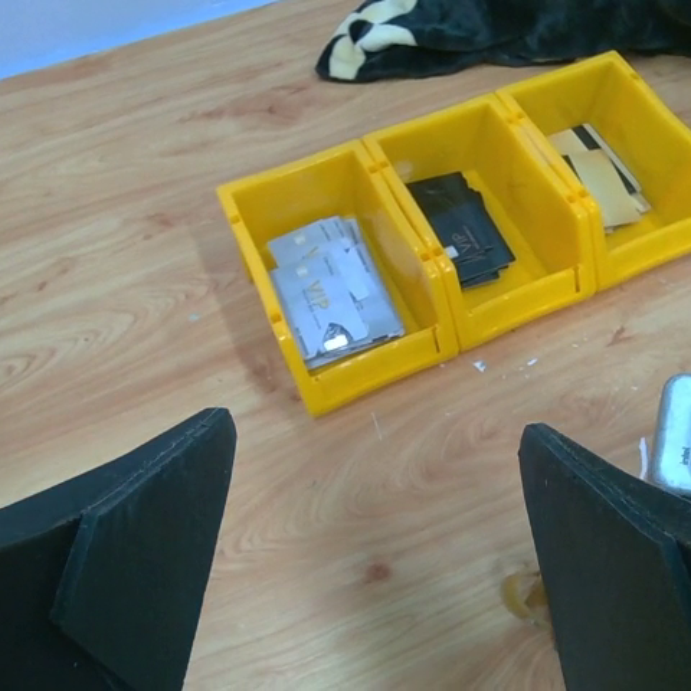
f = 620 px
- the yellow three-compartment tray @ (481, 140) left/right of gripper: right
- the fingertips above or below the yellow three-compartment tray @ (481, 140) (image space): below
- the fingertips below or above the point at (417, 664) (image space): above
